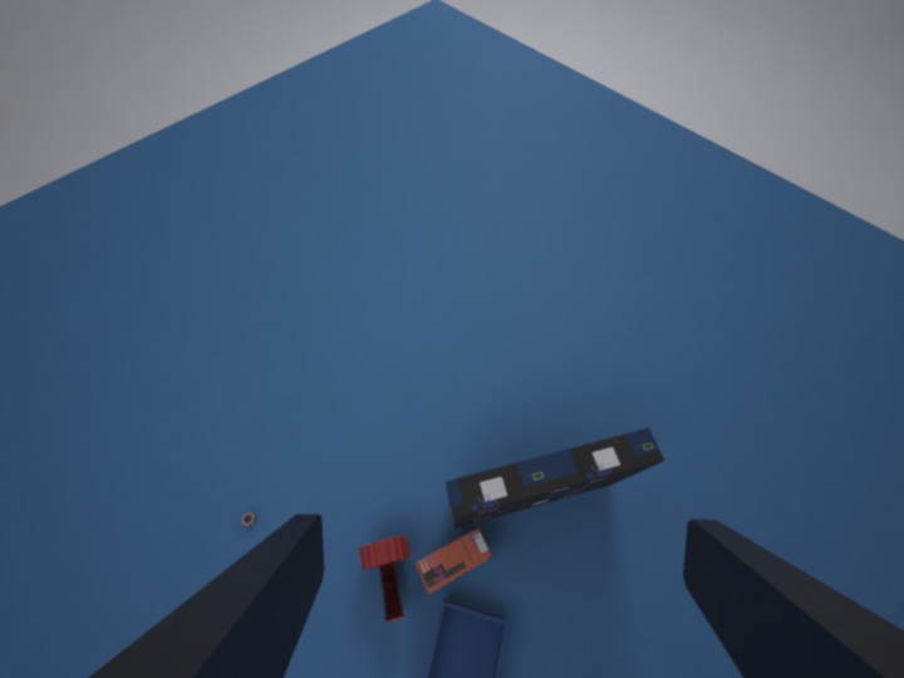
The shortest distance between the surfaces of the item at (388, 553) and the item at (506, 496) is 39 millimetres.
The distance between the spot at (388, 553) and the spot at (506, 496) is 114 millimetres.
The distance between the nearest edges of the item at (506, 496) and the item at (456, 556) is 5 millimetres.
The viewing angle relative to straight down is 28 degrees.
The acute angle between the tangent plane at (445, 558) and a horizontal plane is 0 degrees.
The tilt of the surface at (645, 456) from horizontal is 1 degree.
